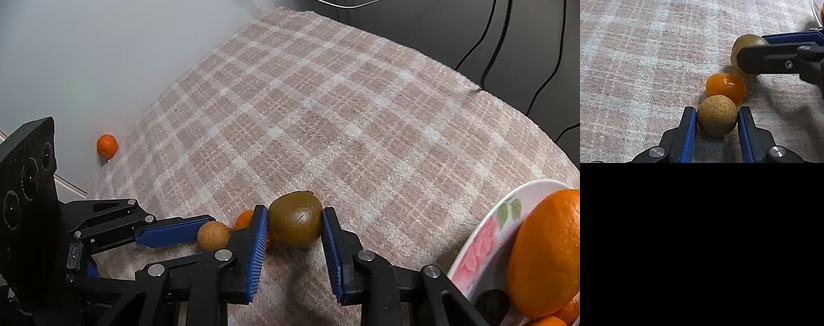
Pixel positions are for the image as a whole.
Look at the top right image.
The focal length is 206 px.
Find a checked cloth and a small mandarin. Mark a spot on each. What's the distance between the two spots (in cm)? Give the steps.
Checked cloth: at (605, 25), depth: about 15.7 cm
Small mandarin: at (725, 87), depth: about 13.5 cm
Offset across the image: about 11.3 cm
Depth offset = 15.7 - 13.5 = 2.2 cm
Straight-line distance = sqrt(offset across the image^2 + depth offset^2) = sqrt(11.3^2 + 2.2^2) = 11.5 cm
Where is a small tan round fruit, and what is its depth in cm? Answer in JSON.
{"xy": [716, 115], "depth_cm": 11.0}
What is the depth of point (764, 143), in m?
0.087
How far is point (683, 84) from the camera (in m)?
0.147
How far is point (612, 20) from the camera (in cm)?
16.2
